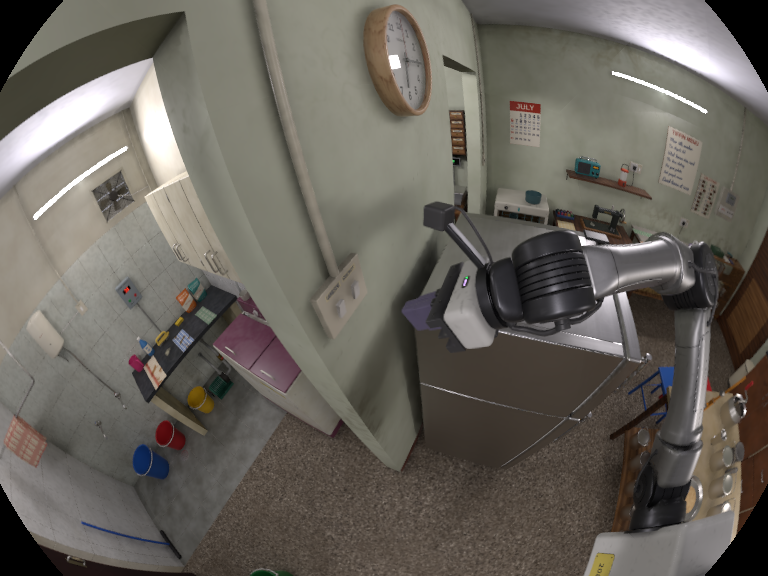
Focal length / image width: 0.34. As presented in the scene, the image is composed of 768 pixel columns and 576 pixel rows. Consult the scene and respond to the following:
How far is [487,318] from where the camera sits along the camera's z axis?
23.1cm

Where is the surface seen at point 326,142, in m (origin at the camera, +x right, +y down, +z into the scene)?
(-0.088, -0.224, 0.350)

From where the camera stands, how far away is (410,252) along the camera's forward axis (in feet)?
2.488

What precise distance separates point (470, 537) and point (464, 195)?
2936 millimetres

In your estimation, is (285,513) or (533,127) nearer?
(285,513)

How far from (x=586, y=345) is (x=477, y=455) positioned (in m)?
1.180

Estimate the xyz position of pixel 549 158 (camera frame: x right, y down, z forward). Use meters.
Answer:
(1.620, -1.268, 1.962)

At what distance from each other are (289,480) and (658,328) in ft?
12.677

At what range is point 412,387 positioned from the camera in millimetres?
1117

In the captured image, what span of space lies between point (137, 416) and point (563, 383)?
3074 mm

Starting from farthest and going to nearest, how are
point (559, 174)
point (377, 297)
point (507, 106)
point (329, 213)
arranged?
point (559, 174) > point (507, 106) > point (377, 297) > point (329, 213)

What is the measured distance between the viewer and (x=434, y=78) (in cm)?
68.7

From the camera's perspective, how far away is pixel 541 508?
1034mm

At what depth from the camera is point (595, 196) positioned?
192.5 centimetres

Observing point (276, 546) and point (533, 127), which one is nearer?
point (276, 546)

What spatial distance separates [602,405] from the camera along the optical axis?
1.418 meters

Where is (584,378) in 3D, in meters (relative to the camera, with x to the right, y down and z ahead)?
(0.504, 0.227, 0.488)

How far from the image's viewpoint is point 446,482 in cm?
135.2

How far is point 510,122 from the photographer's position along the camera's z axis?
1920mm

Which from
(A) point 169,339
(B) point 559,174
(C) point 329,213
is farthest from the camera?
(B) point 559,174

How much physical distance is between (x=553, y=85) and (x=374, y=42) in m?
2.338

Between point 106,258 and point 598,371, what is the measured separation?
9.114 feet

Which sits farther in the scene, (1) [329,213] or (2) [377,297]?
(2) [377,297]
